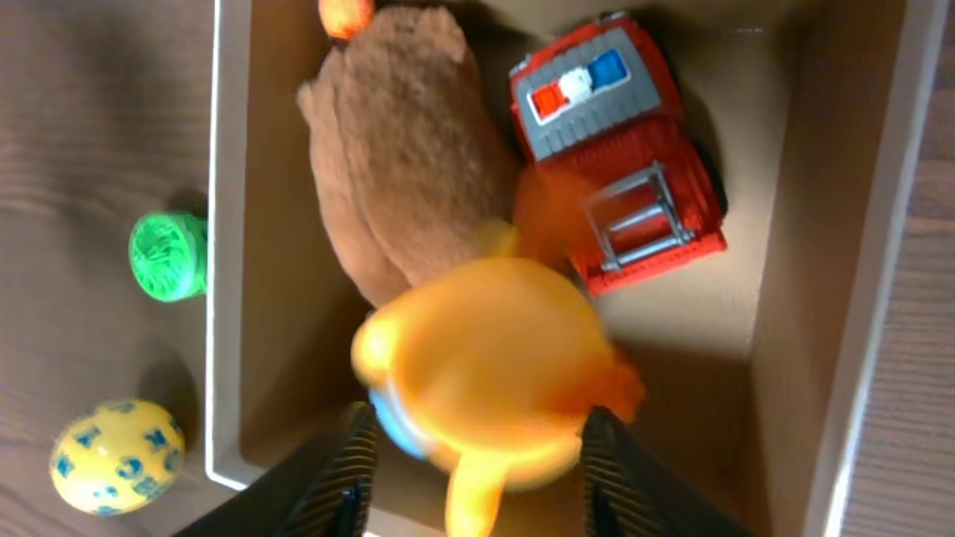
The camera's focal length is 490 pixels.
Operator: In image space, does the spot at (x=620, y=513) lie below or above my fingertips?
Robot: below
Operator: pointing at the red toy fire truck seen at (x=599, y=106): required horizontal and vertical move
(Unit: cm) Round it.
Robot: 4 to the right / 5 up
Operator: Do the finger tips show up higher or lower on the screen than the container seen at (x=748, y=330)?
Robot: lower
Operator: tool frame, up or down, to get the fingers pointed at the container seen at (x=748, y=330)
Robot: down
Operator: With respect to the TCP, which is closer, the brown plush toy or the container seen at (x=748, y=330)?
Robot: brown plush toy
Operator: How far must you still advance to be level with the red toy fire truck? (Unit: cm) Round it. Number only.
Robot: 8
